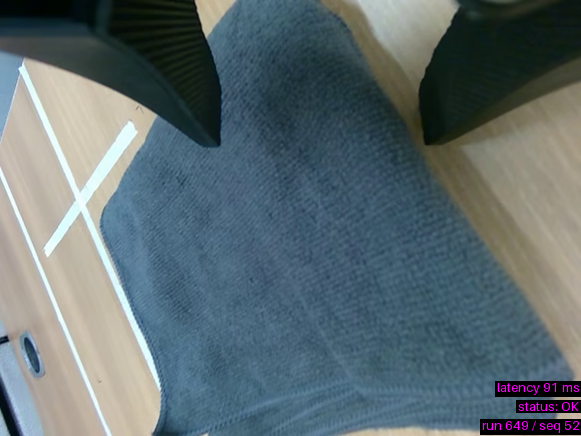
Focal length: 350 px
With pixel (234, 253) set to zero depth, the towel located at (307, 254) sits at -1.3 inches.
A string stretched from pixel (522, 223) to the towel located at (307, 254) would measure 3.0 inches.
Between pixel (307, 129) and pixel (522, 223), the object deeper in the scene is pixel (307, 129).
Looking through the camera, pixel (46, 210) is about 14.1 inches away.
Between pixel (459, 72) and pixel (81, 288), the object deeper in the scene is pixel (81, 288).
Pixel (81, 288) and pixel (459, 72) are 14.4 inches apart.
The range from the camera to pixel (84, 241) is 12.4 inches.
